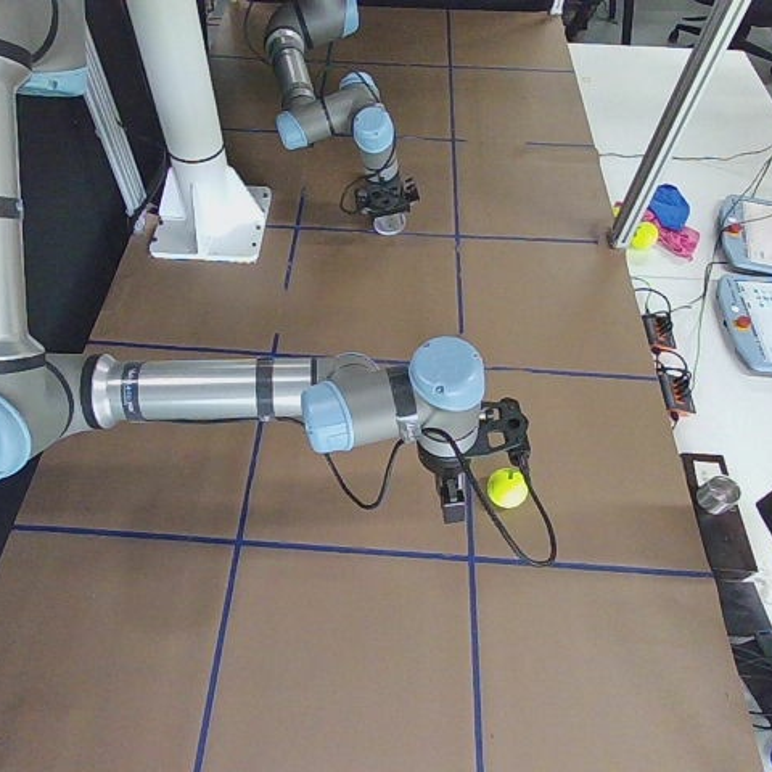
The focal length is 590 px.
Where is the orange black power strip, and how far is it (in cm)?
(676, 385), 128.7 cm
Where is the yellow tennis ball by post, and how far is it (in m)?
(645, 234), 1.546 m
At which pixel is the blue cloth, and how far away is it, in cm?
(669, 206), 166.1 cm
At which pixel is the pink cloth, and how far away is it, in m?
(684, 242), 1.571 m
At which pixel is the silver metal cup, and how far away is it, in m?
(716, 494), 1.078 m
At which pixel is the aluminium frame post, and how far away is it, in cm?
(716, 34), 102.9 cm
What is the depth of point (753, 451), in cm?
124.1
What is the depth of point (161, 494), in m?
1.070
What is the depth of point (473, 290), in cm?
135.9
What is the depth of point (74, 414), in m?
0.709
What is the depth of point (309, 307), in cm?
132.5
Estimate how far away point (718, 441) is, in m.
1.255
